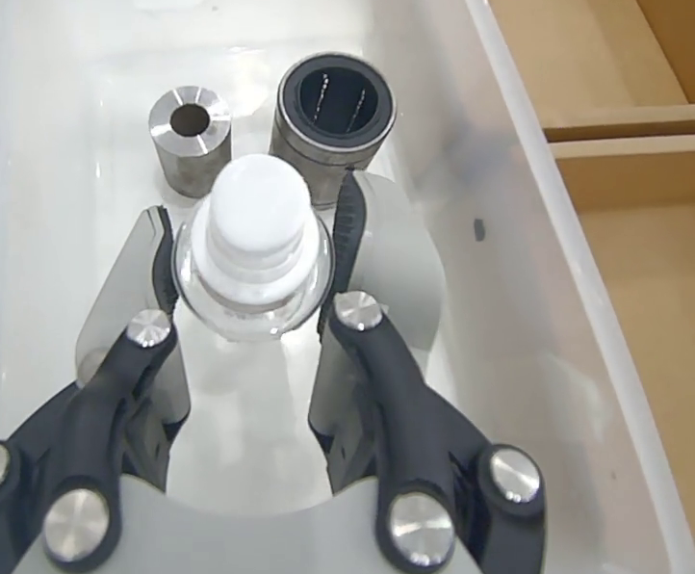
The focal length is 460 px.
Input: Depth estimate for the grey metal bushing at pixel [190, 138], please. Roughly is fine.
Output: 0.19 m, roughly.
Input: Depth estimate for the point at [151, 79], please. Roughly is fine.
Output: 0.24 m, roughly.
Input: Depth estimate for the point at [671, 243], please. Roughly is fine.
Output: 0.29 m, roughly.
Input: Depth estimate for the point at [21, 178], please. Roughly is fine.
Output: 0.15 m, roughly.
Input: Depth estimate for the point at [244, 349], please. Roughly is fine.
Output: 0.23 m, roughly.
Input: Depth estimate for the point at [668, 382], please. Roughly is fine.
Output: 0.27 m, roughly.
